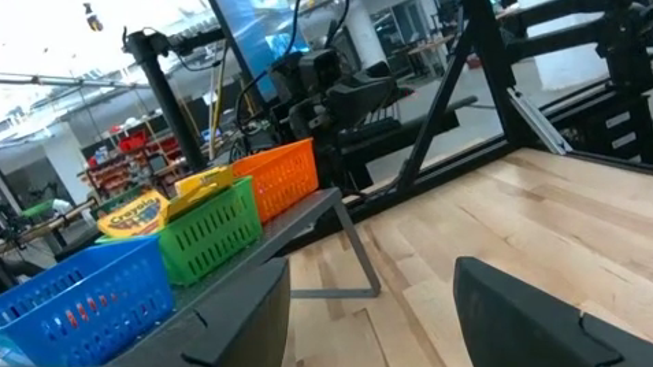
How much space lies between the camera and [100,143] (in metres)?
4.642

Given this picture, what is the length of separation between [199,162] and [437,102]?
0.705m

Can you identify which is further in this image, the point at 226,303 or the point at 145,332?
the point at 145,332

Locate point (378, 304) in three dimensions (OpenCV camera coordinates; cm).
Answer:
(5.7, 13.3, 48.4)

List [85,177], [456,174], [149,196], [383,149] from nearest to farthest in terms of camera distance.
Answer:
1. [149,196]
2. [456,174]
3. [383,149]
4. [85,177]

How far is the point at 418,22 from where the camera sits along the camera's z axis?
4.241 metres

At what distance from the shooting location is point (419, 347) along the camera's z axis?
38.8cm

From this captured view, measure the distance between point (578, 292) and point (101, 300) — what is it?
1.220 ft

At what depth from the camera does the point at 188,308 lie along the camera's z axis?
1.088 ft

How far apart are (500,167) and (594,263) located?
1.116 feet

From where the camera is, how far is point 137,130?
4.741 m

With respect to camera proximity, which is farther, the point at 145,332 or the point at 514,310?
the point at 145,332

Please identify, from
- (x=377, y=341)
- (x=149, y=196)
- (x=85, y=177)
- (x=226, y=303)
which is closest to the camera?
(x=226, y=303)

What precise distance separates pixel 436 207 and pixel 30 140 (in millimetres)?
4897

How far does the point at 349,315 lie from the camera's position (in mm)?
487

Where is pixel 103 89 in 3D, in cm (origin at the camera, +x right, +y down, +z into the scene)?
(-224.4, -94.1, 451.4)

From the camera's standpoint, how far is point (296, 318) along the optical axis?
1.757ft

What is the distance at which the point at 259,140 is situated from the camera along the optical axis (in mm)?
791

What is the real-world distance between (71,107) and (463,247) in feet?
15.957

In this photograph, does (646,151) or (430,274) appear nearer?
(430,274)

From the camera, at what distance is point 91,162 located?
458.2 cm

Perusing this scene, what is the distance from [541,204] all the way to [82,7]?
15.528 ft

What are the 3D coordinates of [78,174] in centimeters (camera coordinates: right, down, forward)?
(-251.6, -8.8, 453.7)
